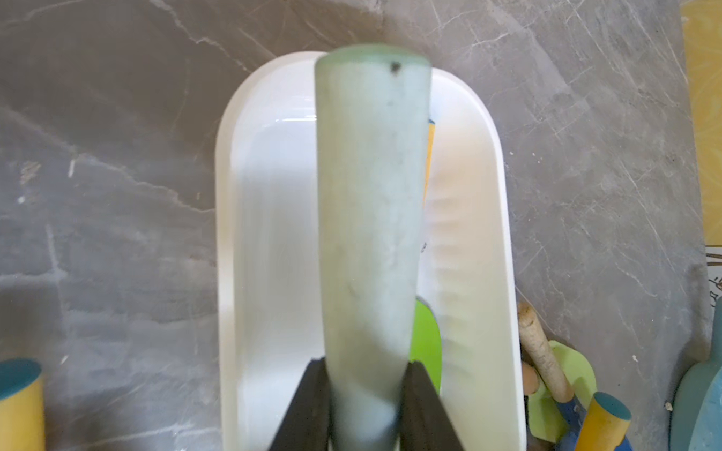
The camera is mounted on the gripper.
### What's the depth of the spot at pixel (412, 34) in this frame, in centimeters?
26.5cm

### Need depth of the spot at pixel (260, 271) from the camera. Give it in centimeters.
21.2cm

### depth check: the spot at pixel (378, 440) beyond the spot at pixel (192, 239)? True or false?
false

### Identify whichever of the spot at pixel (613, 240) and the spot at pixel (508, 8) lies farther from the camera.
the spot at pixel (613, 240)

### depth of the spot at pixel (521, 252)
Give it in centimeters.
32.0cm

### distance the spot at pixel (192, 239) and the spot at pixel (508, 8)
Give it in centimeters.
32.5cm

